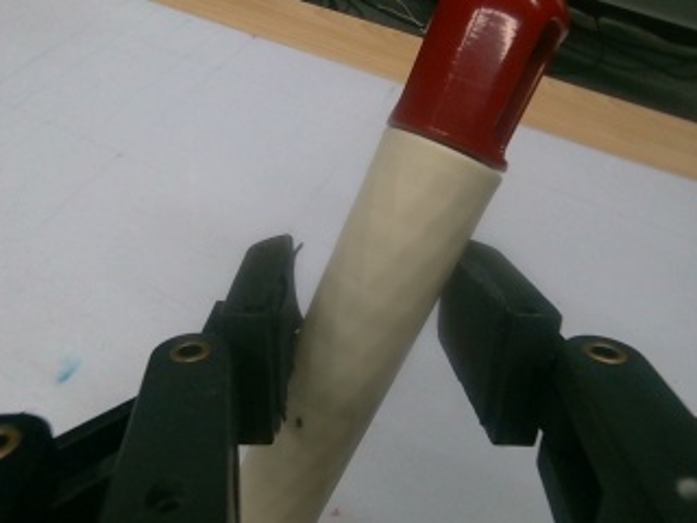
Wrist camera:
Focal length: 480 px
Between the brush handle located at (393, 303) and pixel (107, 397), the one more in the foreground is the brush handle located at (393, 303).
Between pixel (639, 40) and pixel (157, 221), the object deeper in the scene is pixel (639, 40).
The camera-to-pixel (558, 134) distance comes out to 34.0 cm.
